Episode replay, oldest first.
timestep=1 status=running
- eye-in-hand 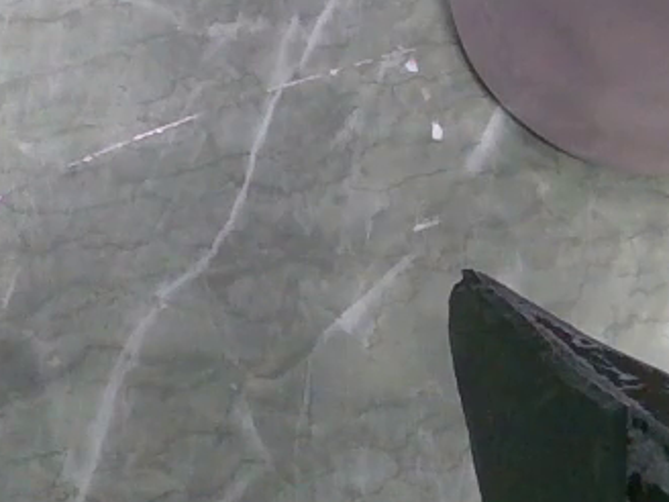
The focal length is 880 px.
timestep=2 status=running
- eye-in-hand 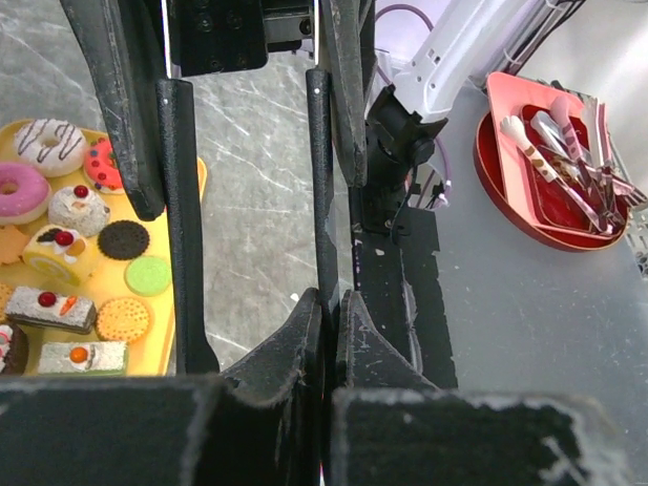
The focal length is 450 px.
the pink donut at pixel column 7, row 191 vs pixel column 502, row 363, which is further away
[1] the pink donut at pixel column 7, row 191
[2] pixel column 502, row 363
2
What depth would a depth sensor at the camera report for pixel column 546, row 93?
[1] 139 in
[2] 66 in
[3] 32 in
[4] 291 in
3
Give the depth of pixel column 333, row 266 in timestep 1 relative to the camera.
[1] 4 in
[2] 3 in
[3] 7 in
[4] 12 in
3
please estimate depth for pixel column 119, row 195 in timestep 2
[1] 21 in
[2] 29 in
1
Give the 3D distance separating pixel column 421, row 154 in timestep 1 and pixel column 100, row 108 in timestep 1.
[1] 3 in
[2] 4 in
1
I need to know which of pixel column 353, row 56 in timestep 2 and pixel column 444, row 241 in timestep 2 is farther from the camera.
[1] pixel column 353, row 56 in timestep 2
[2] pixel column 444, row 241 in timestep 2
2
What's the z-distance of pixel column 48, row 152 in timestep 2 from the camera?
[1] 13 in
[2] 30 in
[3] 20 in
3
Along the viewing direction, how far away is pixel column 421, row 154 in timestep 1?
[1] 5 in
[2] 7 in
2
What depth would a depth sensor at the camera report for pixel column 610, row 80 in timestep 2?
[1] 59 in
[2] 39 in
2
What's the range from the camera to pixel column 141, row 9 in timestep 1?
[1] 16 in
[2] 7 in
2
